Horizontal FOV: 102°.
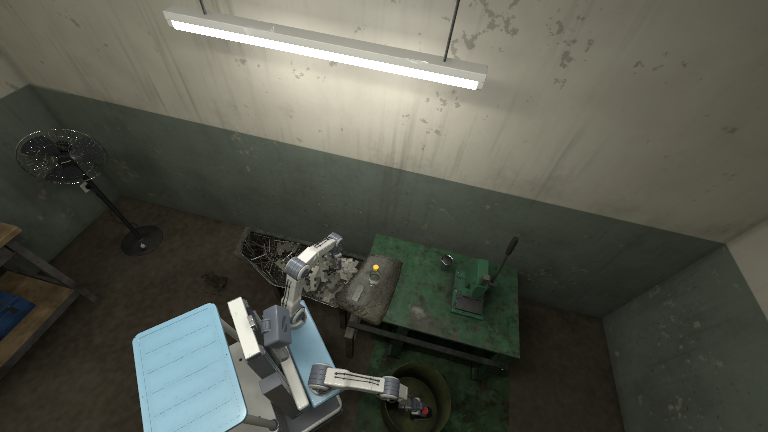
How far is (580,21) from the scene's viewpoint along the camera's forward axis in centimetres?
120.3

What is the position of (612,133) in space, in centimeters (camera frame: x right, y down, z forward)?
(108.1, -39.0, 149.5)

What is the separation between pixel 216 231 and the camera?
2.935 m

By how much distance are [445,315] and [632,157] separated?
1.284 meters

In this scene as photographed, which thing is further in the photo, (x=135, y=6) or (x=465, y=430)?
(x=465, y=430)

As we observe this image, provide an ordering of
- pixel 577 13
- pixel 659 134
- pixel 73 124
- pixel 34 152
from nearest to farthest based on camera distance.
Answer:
1. pixel 577 13
2. pixel 659 134
3. pixel 34 152
4. pixel 73 124

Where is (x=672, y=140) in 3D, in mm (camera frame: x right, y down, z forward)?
(1327, -347, 1453)

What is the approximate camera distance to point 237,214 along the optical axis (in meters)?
2.861

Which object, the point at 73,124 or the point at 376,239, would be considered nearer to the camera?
the point at 376,239

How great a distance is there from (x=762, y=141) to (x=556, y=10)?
1.097 meters

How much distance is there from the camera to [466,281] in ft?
6.554

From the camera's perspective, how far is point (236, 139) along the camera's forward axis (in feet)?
7.004

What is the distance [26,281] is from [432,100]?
10.025 ft

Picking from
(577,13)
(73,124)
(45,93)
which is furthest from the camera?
(73,124)

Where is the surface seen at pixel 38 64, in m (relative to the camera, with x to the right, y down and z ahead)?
(-2.244, -0.984, 2.052)

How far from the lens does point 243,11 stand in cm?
148.0

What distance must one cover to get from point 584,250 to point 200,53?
8.624 ft

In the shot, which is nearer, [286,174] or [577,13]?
[577,13]

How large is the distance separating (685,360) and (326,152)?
8.255 feet

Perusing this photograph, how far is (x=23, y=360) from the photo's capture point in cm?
216.0

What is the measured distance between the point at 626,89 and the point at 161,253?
3.392 meters

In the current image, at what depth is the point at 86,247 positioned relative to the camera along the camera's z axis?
2.725 meters

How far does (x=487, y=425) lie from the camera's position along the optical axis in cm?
214.7
